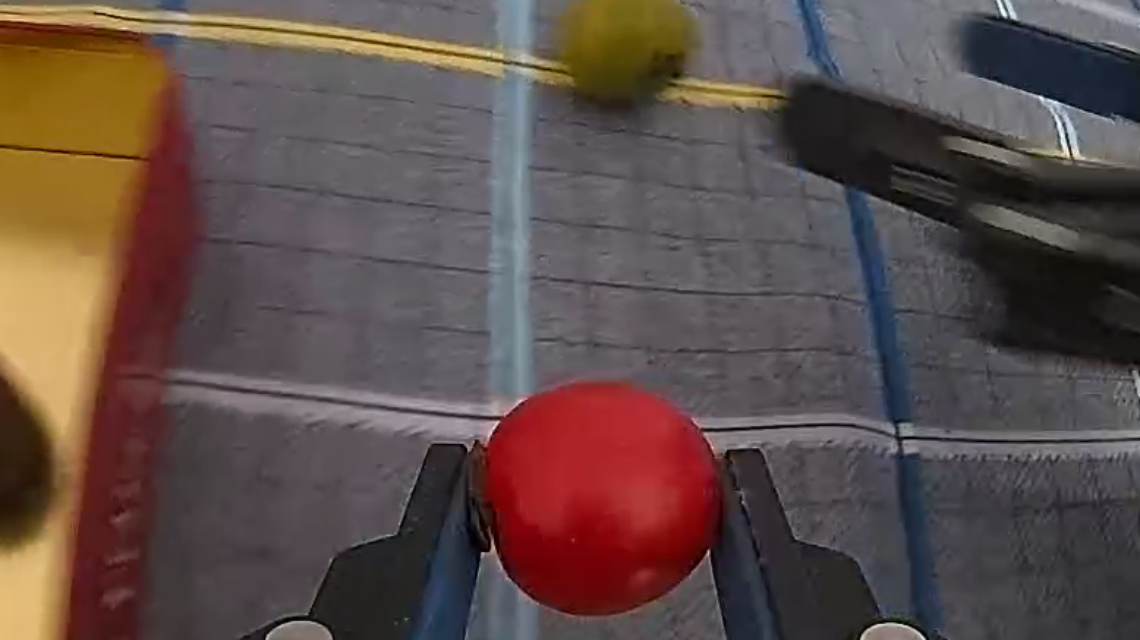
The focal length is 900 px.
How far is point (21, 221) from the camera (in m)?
0.193
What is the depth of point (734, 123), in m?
0.265
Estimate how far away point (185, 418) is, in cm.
18.0
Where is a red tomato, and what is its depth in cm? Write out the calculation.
Location: (598, 478)
Opposite edges: (490, 522), (717, 470)
Size in pixels = sqrt((717 - 490)^2 + (522 - 470)^2) = 233 px
Physical size: about 2.8 cm
Distance from the camera = focal length * physical size / size in pixels = 900 * 2.8 / 233 = 10.8 cm
